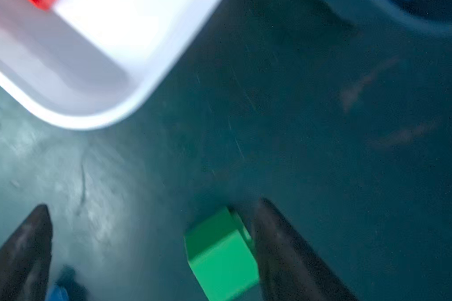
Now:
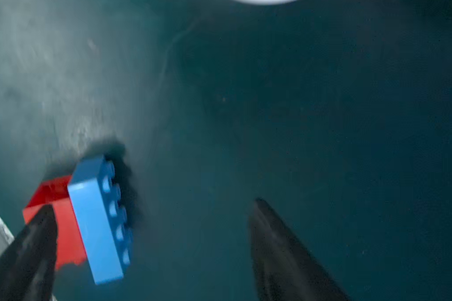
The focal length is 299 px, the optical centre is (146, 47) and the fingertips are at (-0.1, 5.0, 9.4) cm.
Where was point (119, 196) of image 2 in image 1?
out of view
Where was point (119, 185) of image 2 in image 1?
out of view
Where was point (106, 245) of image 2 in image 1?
out of view
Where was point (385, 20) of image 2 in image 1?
[249, 72]
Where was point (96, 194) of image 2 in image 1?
out of view
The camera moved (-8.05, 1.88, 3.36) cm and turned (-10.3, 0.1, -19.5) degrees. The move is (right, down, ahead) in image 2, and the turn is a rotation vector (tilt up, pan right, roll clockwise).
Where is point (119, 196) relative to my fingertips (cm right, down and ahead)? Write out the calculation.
In image 1: out of view, so can't triangulate
Depth by eye ≈ 20.5 cm
Right of the camera ≈ -1.9 cm
Down from the camera ≈ 9.6 cm
From the fingertips = (right, down, depth) - fingertips = (-1.9, 9.6, 20.5) - (-0.1, 5.0, 9.4) = (-1.8, 4.6, 11.1) cm
Between the fingers? no
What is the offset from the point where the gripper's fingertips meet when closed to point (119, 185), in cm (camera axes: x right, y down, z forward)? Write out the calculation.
In image 1: out of view, so can't triangulate
Depth by eye ≈ 21.3 cm
Right of the camera ≈ -2.0 cm
Down from the camera ≈ 9.2 cm
From the fingertips = (right, down, depth) - fingertips = (-2.0, 9.2, 21.3) - (-0.1, 5.0, 9.4) = (-1.9, 4.2, 11.9) cm
Between the fingers? no
